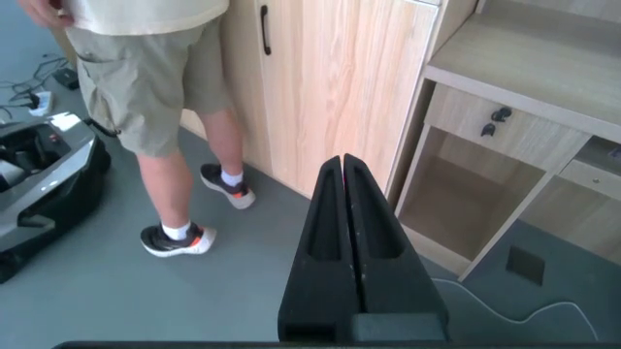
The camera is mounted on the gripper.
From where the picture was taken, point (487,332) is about 895mm away.
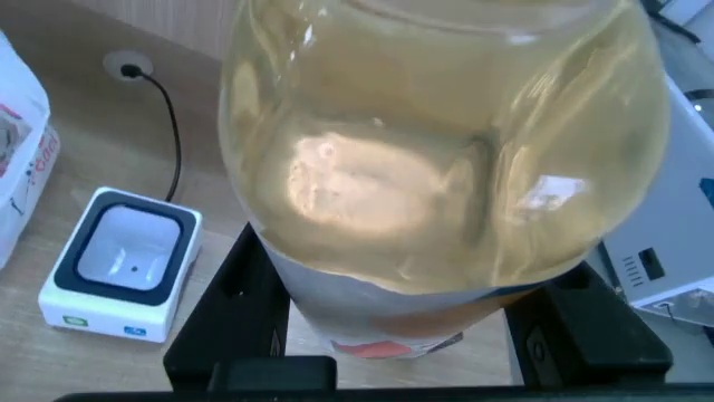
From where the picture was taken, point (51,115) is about 413mm away.
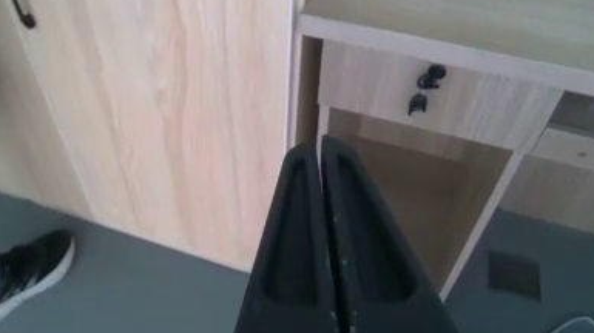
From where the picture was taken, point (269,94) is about 638mm away.
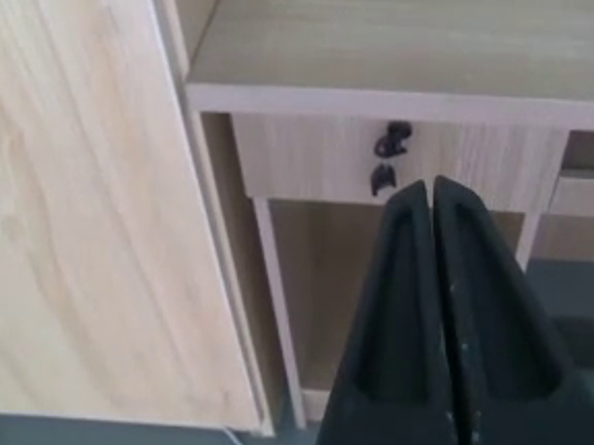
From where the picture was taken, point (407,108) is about 489mm away.
